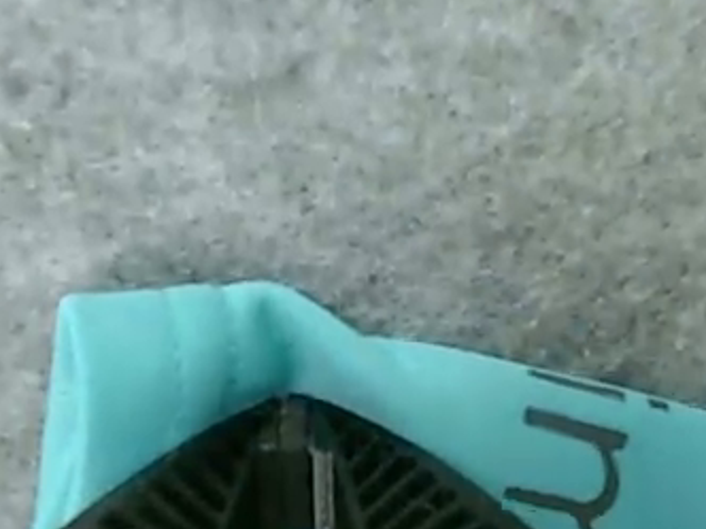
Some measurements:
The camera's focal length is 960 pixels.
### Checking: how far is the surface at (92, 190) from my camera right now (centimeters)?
11.2 centimeters

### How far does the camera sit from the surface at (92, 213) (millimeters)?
113 millimeters

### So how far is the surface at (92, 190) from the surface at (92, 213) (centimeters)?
0.3 centimeters

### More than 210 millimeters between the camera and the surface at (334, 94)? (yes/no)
No

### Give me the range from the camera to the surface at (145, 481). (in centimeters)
10.3 centimeters

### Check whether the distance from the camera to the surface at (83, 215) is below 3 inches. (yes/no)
No

